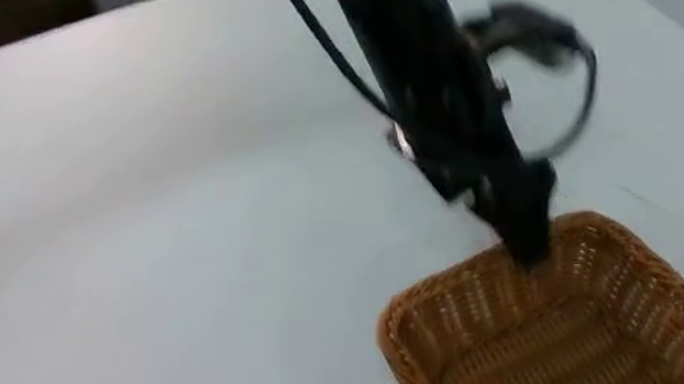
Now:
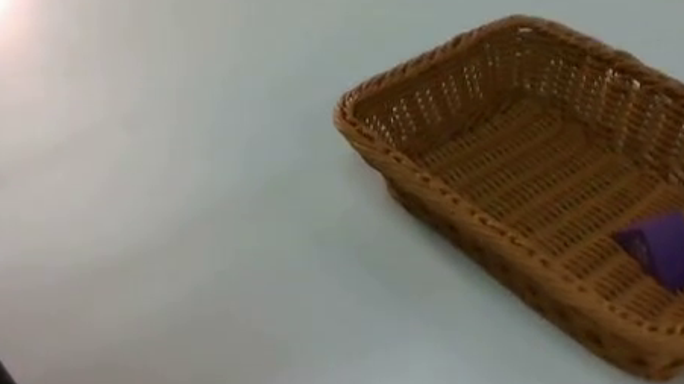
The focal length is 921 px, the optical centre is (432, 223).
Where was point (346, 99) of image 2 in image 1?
[393, 308]
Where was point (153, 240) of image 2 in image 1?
out of view
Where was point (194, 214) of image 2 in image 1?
out of view
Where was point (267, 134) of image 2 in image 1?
[312, 294]
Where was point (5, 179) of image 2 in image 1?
[46, 315]
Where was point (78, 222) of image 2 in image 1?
out of view
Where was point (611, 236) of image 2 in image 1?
out of view
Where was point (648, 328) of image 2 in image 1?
out of view
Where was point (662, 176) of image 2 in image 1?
out of view
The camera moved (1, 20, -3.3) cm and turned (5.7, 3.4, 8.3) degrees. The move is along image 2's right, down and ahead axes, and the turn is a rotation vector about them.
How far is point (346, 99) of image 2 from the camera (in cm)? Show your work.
Match in image 1: (393, 308)
Lens distortion: small
Without the rotation = (393, 308) rotated by (-5.7, -3.4, -8.3) degrees = (357, 411)
Disparity in y = 411 − 99 = 312 px
Pixels from centre = 411 − 223 = 188 px
Depth = (focal length × move down − pixels from centre × move ahead) / disparity = (921 × 20 − 188 × (-3.3)) / 312 = (18420 − (-620.4)) / 312 = 19040.4 / 312 = 61.0 cm
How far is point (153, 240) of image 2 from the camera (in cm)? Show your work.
Match in image 1: out of view, so can't triangulate
Depth ≈ 60.6 cm
